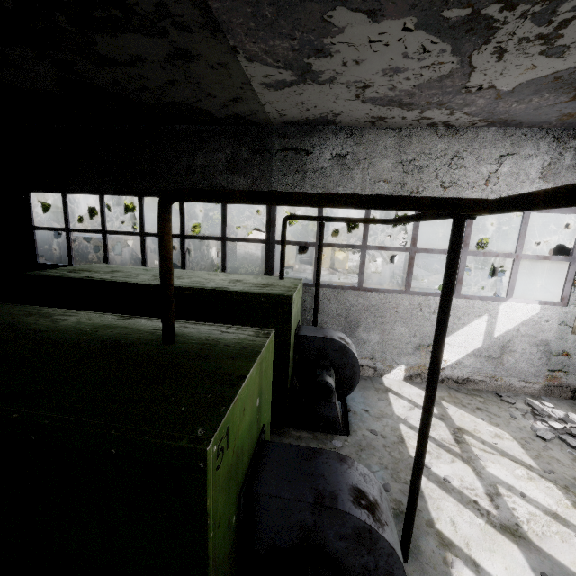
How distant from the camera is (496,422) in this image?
682 cm

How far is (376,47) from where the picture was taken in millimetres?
4219

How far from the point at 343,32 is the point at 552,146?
633cm

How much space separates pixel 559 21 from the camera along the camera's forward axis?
11.6ft

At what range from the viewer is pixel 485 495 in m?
4.87

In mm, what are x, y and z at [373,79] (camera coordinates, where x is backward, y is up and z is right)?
(-5117, 3702, 1511)

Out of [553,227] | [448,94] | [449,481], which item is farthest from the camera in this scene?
[553,227]

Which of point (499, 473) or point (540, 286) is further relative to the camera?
point (540, 286)

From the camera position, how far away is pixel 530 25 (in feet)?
11.9

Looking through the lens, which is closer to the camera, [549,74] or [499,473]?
[549,74]

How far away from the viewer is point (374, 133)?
740 cm

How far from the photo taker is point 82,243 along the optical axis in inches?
538

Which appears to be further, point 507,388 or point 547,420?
point 507,388

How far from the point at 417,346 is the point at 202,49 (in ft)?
27.3

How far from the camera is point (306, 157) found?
7.75 meters

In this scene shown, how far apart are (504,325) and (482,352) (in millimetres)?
927

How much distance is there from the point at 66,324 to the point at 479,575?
606cm

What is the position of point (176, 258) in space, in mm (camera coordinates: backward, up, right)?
(-22750, 2311, -8780)

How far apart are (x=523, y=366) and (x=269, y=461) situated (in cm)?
845

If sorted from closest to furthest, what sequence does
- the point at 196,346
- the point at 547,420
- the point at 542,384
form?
the point at 196,346, the point at 547,420, the point at 542,384

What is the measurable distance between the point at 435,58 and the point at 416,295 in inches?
212

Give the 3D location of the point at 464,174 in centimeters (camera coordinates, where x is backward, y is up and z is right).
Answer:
(-729, 288, 448)

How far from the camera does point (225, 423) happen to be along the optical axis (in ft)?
6.31
